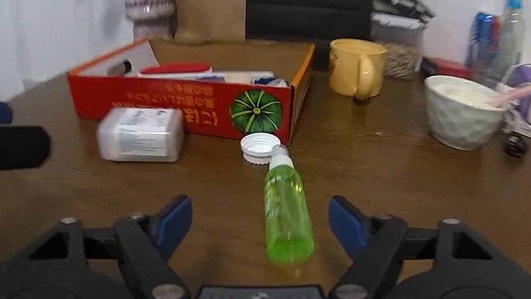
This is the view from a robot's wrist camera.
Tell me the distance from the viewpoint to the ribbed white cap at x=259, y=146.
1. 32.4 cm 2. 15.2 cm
1
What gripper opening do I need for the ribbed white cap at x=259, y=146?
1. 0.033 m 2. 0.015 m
1
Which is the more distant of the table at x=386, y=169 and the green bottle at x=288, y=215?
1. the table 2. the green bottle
1
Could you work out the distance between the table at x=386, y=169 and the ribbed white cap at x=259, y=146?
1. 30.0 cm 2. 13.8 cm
2
